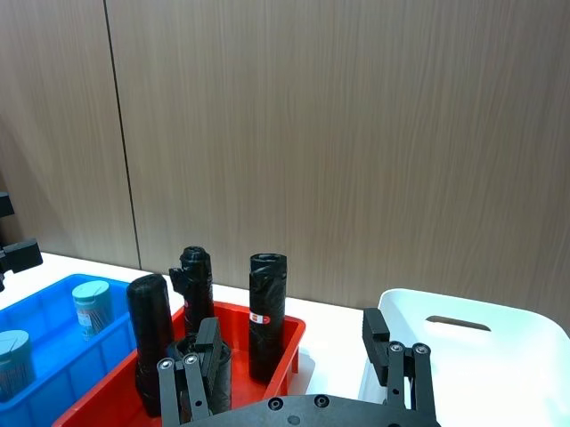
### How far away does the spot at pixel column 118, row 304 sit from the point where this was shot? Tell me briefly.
54.0 cm.

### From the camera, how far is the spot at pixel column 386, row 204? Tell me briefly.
Looks like 55.1 cm.

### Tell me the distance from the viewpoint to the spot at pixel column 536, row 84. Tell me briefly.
Approximately 44.4 cm.

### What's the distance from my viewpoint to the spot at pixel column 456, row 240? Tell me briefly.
Estimated at 53.4 cm.

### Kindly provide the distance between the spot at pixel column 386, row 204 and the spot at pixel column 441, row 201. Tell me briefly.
Looks like 8.0 cm.

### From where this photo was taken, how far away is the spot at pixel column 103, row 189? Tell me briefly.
Its depth is about 71.5 cm.

